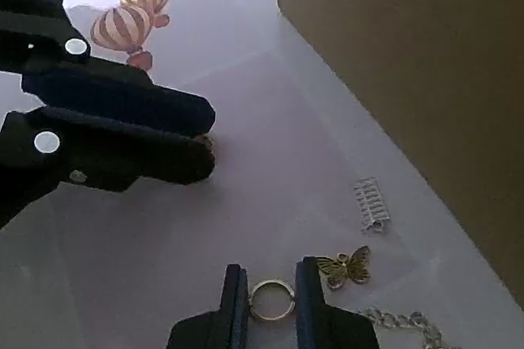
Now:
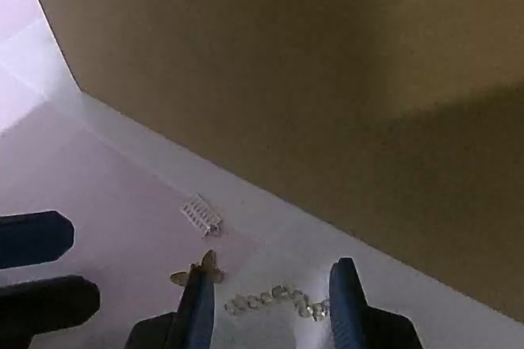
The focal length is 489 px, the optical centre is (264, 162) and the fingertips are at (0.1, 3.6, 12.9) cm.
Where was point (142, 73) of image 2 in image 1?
[349, 13]
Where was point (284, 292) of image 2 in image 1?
[421, 323]
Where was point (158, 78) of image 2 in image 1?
[365, 26]
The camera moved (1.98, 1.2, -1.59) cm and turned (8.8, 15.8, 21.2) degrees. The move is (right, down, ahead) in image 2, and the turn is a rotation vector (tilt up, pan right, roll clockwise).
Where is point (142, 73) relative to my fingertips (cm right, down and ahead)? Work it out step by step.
Same point in image 1: (349, 13)
Lens distortion: too large to triangulate
Depth ≈ 15.7 cm
Right of the camera ≈ -4.1 cm
Down from the camera ≈ -3.0 cm
From the fingertips = (right, down, depth) - fingertips = (-4.1, -3.0, 15.7) - (0.1, 3.6, 12.9) = (-4.2, -6.6, 2.8) cm
Between the fingers? no
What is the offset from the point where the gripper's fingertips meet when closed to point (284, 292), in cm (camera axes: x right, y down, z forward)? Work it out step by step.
Same point in image 1: (421, 323)
Lens distortion: too large to triangulate
Depth ≈ 14.3 cm
Right of the camera = (x - centre x) · depth / focal length = (284 - 264) · 14.3 / 489 = 0.6 cm
Down from the camera = (y - centre y) · depth / focal length = (292 - 162) · 14.3 / 489 = 3.8 cm
From the fingertips = (right, down, depth) - fingertips = (0.6, 3.8, 14.3) - (0.1, 3.6, 12.9) = (0.5, 0.2, 1.4) cm
Between the fingers? maybe
